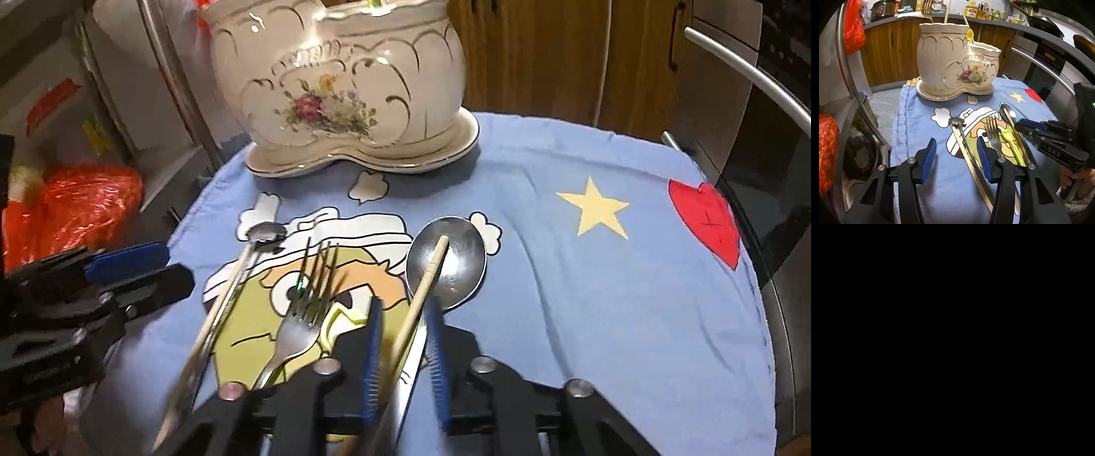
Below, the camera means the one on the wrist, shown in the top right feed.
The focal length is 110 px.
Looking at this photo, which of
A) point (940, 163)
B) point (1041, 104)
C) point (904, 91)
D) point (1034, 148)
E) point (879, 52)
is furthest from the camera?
point (879, 52)

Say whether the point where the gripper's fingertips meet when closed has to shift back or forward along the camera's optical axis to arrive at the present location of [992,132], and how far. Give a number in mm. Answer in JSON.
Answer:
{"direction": "forward", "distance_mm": 53}

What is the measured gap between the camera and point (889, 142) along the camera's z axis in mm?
631

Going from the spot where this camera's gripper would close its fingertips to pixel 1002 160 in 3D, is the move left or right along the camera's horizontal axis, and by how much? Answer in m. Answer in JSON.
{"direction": "right", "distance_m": 0.036}

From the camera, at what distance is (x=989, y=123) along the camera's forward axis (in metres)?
0.197

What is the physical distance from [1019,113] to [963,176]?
0.653ft

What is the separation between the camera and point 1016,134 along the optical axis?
0.183 m

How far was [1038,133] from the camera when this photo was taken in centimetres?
11.5

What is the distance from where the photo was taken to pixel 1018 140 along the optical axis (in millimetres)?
177

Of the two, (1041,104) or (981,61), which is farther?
(1041,104)

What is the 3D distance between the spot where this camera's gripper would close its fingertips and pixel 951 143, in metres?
0.031

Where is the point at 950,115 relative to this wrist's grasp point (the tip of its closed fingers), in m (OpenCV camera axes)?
(-0.013, -0.033, 0.068)

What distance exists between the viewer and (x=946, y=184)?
11.4cm

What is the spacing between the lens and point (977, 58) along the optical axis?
173 mm

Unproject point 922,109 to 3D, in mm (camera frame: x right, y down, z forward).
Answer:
(-68, -9, 197)

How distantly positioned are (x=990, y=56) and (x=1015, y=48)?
575mm

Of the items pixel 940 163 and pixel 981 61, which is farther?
pixel 981 61

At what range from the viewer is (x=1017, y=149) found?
162 millimetres

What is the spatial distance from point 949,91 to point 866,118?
40.9 centimetres

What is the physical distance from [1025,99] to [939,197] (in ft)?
1.081

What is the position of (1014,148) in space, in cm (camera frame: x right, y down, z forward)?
(10.0, 5.9, 15.8)

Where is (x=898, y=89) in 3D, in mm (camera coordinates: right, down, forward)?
(-656, -270, 1039)

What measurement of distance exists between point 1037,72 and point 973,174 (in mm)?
601

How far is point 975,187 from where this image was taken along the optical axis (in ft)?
0.377

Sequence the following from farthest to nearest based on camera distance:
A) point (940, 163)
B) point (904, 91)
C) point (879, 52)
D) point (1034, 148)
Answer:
point (879, 52)
point (904, 91)
point (1034, 148)
point (940, 163)

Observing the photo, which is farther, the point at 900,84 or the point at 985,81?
the point at 900,84

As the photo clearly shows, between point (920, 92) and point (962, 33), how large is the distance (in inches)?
5.27
